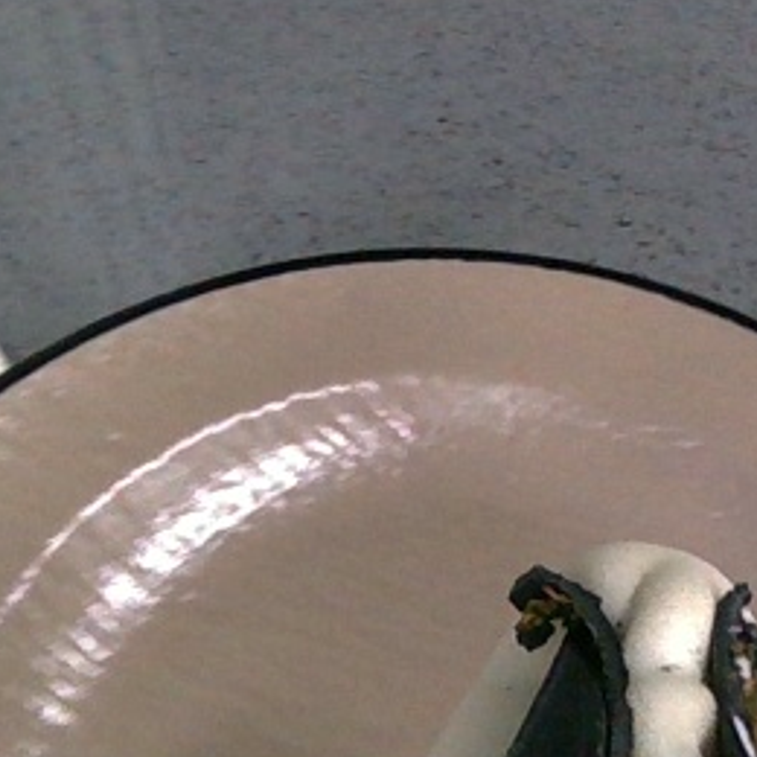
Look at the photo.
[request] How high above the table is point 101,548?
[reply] It's 3.3 centimeters up.
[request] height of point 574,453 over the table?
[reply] Its height is 2.8 centimeters.
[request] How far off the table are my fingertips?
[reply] I'd estimate 12.0 centimeters.
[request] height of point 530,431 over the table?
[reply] It's 2.9 centimeters up.
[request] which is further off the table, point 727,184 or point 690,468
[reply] Point 690,468 is higher.
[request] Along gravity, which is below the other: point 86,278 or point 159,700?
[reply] It's point 86,278.
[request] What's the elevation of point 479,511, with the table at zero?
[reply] It's 2.4 centimeters up.
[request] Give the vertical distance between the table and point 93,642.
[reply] It's 2.7 centimeters up.
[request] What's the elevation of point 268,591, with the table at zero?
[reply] Its height is 2.2 centimeters.
